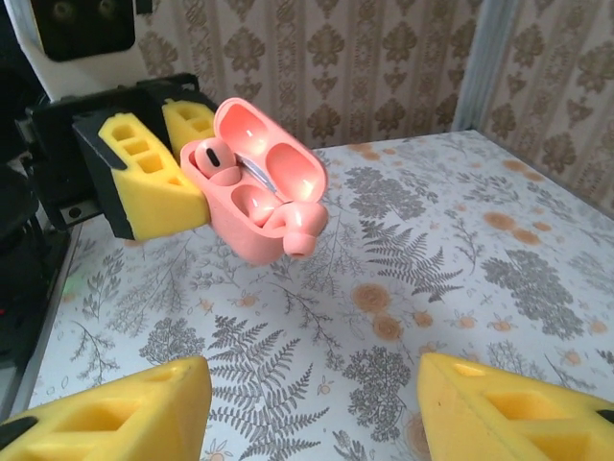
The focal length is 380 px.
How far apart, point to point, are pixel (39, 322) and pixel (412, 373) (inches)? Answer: Around 14.3 inches.
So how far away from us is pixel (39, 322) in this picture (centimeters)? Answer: 36.9 centimeters from the camera.
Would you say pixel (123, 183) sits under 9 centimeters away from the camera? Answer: No.
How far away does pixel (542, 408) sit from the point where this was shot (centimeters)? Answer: Estimated at 6.8 centimeters.
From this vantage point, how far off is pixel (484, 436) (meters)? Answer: 0.061 meters from the camera.
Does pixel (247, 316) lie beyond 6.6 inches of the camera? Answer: Yes.
